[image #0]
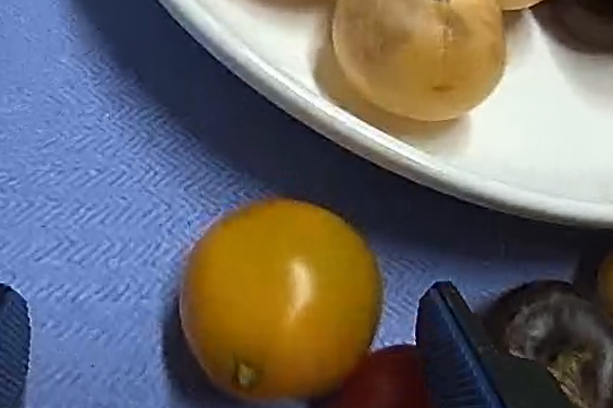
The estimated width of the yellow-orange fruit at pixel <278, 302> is 0.04 m.
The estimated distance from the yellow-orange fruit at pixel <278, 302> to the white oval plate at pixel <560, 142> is 0.10 m.
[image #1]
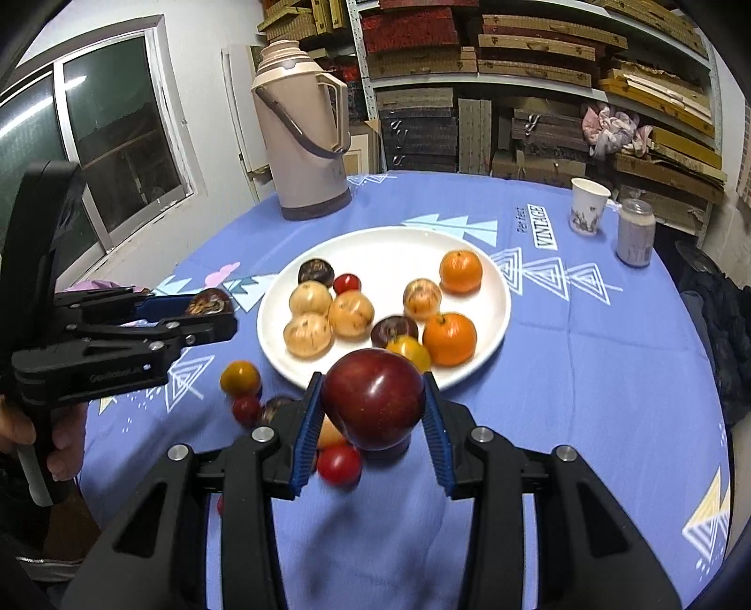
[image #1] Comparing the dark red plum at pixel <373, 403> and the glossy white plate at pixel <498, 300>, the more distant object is the glossy white plate.
